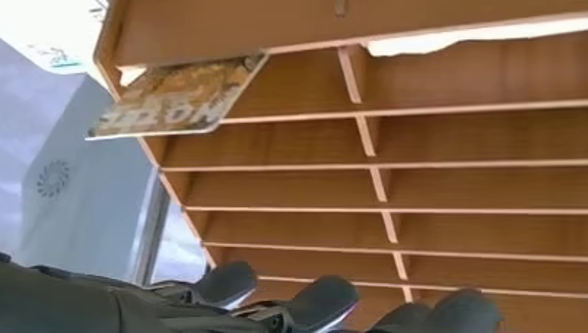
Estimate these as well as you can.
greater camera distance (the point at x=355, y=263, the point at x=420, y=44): the point at x=355, y=263
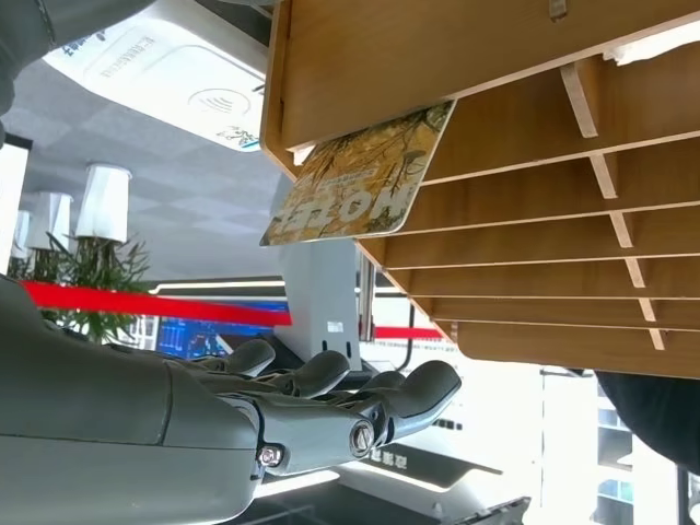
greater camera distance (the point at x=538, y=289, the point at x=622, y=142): the point at x=538, y=289
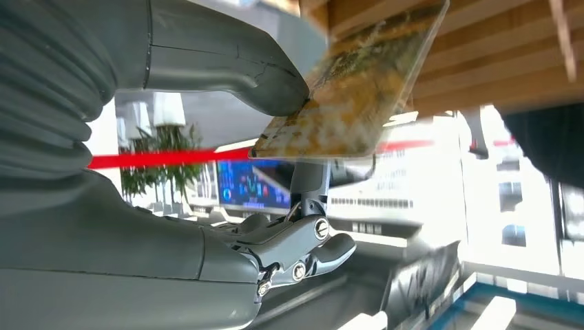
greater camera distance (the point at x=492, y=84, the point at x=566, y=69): the point at x=492, y=84
